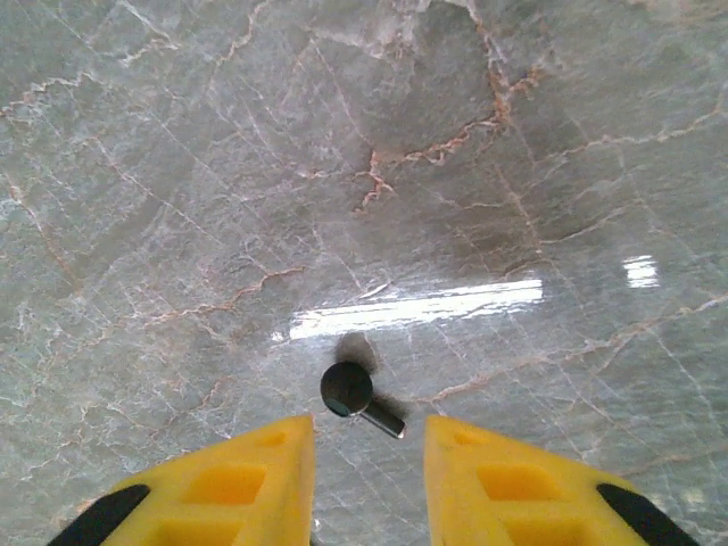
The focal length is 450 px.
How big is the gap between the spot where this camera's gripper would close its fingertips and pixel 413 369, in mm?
40

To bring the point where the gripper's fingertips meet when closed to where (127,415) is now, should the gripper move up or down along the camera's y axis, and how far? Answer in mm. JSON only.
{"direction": "down", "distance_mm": 22}

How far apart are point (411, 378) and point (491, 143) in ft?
0.235

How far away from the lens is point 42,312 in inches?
6.05

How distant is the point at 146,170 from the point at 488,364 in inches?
4.20

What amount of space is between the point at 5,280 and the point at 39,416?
2.84 inches

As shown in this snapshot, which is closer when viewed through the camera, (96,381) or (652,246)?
(652,246)

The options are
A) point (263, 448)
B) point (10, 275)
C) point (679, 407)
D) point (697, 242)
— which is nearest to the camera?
point (263, 448)

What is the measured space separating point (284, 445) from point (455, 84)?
0.077m

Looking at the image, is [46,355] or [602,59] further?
[46,355]

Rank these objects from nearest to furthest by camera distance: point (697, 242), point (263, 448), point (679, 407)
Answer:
1. point (263, 448)
2. point (697, 242)
3. point (679, 407)

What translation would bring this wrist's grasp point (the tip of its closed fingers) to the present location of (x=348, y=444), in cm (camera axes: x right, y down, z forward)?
(-0.7, 2.6, 6.1)

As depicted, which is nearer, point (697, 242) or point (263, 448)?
point (263, 448)

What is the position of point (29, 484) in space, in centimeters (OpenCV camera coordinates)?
(-16.9, 10.7, 22.0)

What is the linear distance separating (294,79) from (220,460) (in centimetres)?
7.8

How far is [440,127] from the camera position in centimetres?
9.6

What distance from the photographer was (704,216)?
94 mm

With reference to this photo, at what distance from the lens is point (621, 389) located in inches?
4.71

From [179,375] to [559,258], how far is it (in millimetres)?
128

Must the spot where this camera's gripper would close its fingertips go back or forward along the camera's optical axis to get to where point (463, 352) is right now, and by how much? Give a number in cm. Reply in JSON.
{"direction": "forward", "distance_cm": 3.1}

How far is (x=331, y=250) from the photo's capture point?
4.62 inches

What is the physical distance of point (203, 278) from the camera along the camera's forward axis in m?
0.131

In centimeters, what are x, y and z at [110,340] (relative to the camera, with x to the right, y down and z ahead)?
(-9.0, 2.5, 15.4)

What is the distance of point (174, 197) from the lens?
0.391 feet

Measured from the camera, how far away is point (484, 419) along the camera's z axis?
135 millimetres

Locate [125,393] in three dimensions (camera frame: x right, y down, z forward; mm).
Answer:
(-92, 47, 166)

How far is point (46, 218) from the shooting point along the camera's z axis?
0.434ft
